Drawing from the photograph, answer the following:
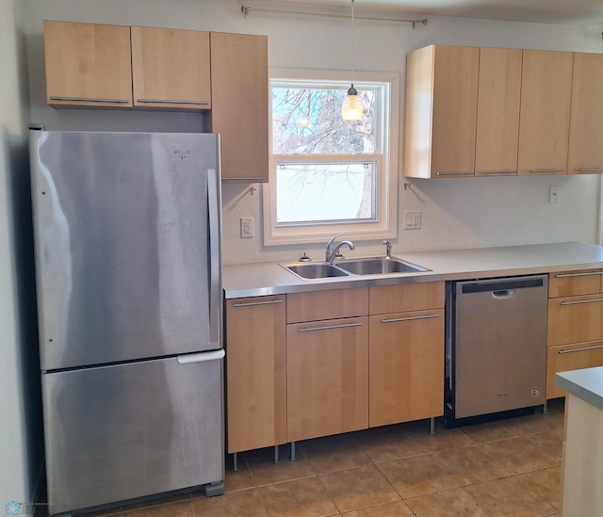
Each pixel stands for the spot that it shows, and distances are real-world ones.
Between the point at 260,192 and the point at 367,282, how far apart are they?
33.4 inches

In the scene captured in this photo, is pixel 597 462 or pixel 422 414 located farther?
pixel 422 414

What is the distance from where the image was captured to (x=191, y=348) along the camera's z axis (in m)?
2.52

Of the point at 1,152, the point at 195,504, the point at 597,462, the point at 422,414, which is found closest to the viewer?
the point at 597,462

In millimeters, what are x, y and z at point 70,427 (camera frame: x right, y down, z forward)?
(-936, 682, 2369)

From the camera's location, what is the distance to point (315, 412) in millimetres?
2914

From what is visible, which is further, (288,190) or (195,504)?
(288,190)

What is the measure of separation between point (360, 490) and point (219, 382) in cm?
82

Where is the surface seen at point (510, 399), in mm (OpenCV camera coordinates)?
(1161, 786, 3258)

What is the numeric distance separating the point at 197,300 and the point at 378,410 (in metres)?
1.17

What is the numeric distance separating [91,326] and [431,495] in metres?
1.66

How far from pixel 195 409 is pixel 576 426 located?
1.56 m

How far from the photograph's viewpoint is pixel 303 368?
113 inches

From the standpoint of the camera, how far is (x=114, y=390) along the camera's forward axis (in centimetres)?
241

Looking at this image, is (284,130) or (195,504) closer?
(195,504)

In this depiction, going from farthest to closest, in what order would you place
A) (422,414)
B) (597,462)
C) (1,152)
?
(422,414)
(1,152)
(597,462)

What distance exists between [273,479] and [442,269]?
1.37 meters

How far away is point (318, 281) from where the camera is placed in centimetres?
287

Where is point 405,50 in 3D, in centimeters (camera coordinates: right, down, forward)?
(62, -124, 350)

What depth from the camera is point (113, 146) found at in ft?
7.52

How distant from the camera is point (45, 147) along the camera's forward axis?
87.2 inches

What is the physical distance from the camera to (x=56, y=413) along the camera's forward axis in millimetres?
2346

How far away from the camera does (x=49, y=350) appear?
2307 millimetres
